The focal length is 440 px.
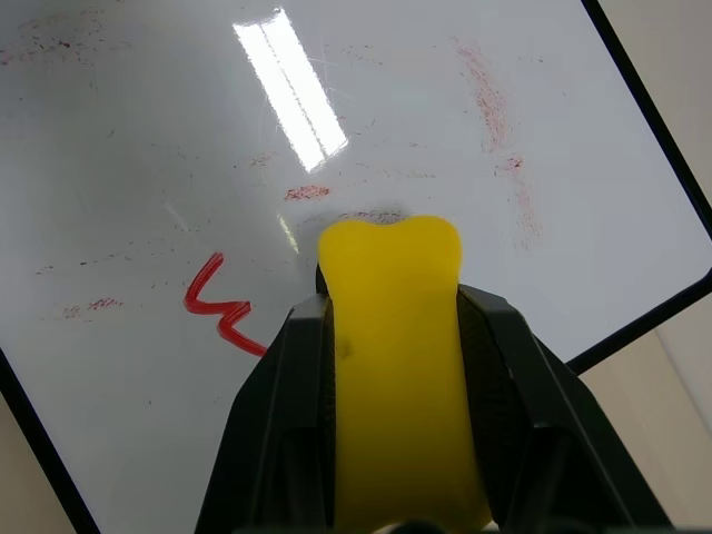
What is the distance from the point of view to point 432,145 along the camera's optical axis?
0.122 meters

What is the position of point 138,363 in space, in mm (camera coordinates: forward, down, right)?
(106, 24, -51)

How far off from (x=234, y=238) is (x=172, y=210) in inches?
0.65

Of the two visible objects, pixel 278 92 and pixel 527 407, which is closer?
pixel 527 407

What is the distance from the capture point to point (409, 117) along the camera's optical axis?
12.1cm

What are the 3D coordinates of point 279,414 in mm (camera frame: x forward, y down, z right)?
(63, 21, -10)

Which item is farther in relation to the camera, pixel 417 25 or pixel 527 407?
pixel 417 25

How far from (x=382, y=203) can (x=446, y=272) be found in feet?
0.110

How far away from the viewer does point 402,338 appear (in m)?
0.088

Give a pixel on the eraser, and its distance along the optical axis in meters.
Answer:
(397, 366), 0.085 meters

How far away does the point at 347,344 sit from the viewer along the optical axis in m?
0.087

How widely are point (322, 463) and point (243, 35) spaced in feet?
0.345

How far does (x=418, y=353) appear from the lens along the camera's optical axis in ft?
0.284

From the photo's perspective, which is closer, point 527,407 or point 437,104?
point 527,407

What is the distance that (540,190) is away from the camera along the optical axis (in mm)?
125

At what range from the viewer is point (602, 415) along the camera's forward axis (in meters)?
0.063

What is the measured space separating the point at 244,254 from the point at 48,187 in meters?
0.049

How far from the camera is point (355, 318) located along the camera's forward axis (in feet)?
0.293
